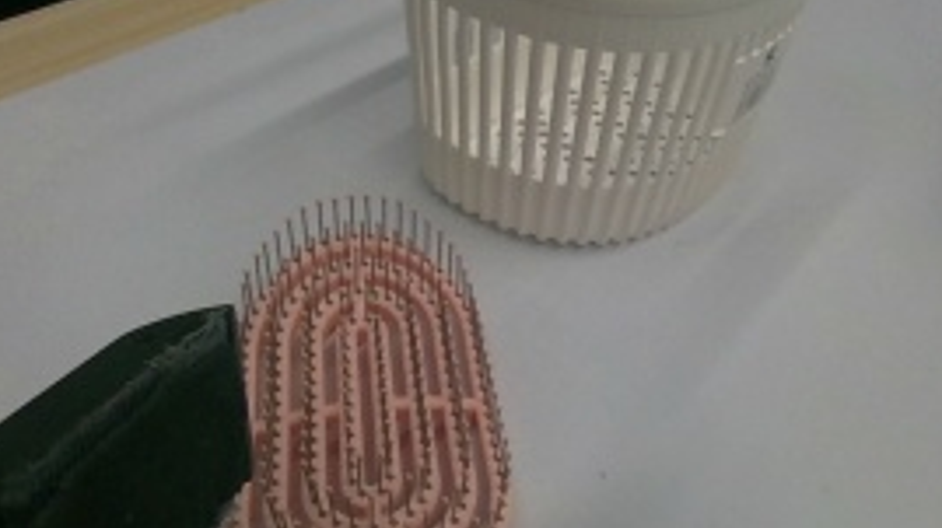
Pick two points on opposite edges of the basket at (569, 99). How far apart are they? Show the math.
Actual size ≈ 12.1 cm
Edge pixels: (411, 54), (779, 54)
Size in the image = 779 - 411 = 368 px
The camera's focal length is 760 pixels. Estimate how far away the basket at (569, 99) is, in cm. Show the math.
Distance from the camera = focal length · actual size / size in the image = 760 · 12.1 / 368 = 25.0 cm
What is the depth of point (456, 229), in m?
0.280
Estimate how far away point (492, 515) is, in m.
0.193
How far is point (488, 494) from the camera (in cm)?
20.0
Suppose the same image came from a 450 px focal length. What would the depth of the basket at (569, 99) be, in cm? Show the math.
Distance from the camera = focal length · actual size / size in the image = 450 · 12.1 / 368 = 14.8 cm
